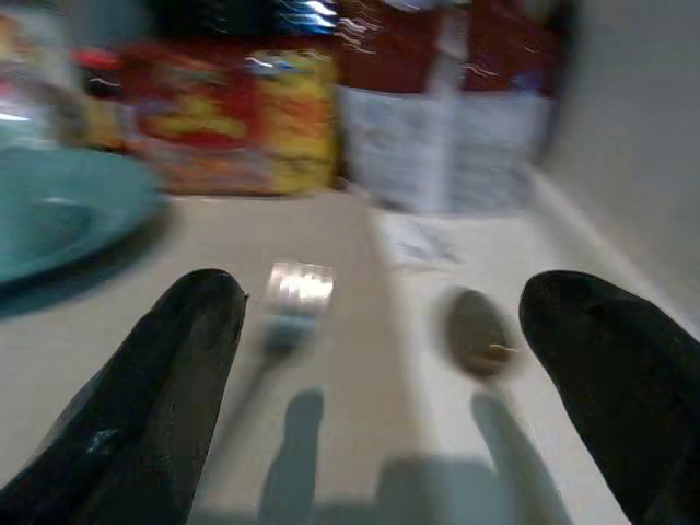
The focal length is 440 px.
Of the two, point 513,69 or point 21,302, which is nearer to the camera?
point 21,302

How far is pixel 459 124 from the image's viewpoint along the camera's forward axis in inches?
13.11

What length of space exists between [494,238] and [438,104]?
110 mm

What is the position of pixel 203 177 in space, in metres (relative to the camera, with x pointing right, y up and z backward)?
(-0.123, 0.069, -0.379)

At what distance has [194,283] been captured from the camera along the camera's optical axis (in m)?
0.09

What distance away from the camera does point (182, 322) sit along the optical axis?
0.243 feet

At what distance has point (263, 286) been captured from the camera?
0.869 ft

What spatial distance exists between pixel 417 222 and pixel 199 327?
29.1 cm

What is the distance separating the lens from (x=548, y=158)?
349 millimetres

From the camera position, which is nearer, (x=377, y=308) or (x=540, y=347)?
(x=540, y=347)

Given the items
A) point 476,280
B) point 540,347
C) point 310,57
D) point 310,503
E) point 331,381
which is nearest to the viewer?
point 540,347

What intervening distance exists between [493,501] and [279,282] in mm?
162

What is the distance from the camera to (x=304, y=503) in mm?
155

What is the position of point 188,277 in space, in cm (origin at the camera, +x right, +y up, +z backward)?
(-3.3, -0.4, -9.1)

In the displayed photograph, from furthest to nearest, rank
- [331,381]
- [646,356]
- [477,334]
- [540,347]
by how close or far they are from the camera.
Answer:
[477,334] > [331,381] > [540,347] > [646,356]

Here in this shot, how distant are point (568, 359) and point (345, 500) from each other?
10.7 centimetres

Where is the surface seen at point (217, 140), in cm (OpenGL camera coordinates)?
(-10.7, 9.7, -36.4)

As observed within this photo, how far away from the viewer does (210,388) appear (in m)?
0.08

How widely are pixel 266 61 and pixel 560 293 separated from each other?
312 millimetres

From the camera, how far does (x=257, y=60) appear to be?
337 millimetres

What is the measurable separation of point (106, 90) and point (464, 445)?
41.1 cm

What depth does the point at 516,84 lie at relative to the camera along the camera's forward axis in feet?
1.04

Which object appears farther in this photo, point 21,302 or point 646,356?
point 21,302
